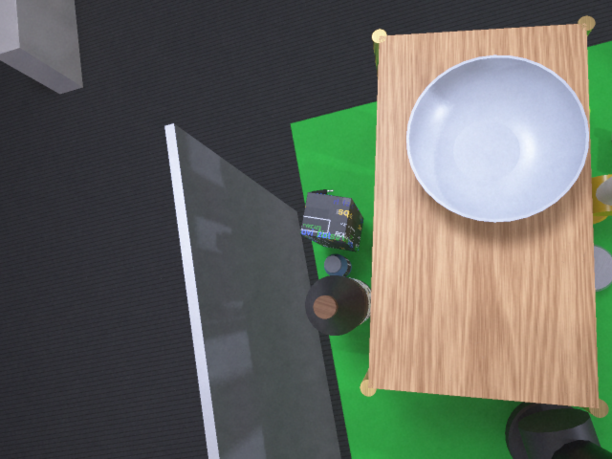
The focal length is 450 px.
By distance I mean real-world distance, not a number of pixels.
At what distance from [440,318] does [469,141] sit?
0.220m

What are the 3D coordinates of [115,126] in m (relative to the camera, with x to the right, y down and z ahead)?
(-0.889, -0.480, 2.116)

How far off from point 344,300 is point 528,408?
415 mm

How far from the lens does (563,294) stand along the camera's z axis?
0.499 m

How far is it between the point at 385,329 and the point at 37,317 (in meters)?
2.036

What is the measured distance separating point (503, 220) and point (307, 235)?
31.9cm

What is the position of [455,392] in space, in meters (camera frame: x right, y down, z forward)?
(0.174, 0.189, 0.510)

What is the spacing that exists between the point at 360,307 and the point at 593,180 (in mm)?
438

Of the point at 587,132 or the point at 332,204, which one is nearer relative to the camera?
the point at 587,132

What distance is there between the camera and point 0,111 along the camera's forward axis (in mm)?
2276

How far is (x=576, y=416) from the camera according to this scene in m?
0.673

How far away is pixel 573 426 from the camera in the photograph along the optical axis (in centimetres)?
63.7

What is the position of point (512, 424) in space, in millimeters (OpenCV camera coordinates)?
(357, 336, 757)

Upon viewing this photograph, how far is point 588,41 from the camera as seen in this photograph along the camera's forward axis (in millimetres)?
1692

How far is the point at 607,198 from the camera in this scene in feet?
2.181

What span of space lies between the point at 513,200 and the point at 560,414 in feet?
1.367

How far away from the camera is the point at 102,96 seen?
2.154 m

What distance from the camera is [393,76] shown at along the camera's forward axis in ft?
1.897

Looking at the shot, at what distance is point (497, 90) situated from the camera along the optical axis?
0.528 metres
